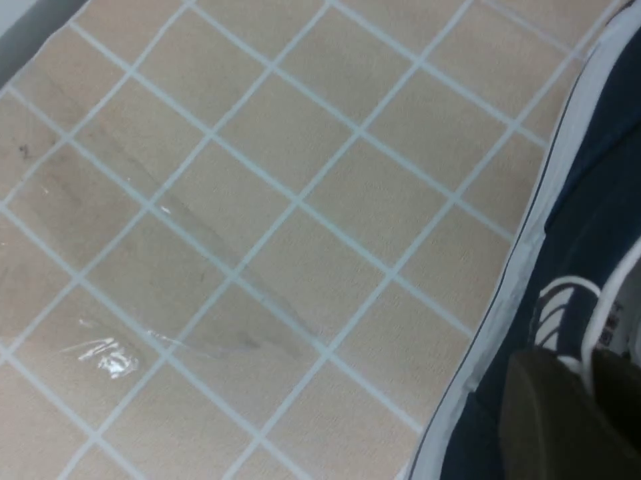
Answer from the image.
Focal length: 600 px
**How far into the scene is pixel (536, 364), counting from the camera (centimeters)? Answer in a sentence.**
From the viewpoint of this photo, pixel (536, 364) is 10.6 cm away.

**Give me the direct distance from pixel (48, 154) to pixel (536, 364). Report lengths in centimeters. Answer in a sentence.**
The segment joining pixel (48, 154) and pixel (536, 364) has a length of 22.5 cm.

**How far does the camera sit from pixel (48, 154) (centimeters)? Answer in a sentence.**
From where the picture was taken, pixel (48, 154) is about 25.9 cm away.

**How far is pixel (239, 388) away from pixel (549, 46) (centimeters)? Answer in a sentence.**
A string stretched from pixel (239, 388) to pixel (549, 46) would measure 18.6 cm.

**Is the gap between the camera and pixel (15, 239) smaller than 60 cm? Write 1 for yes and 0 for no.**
1

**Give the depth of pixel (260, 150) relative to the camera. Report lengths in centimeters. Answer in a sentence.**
The distance from the camera to pixel (260, 150) is 25.0 cm.

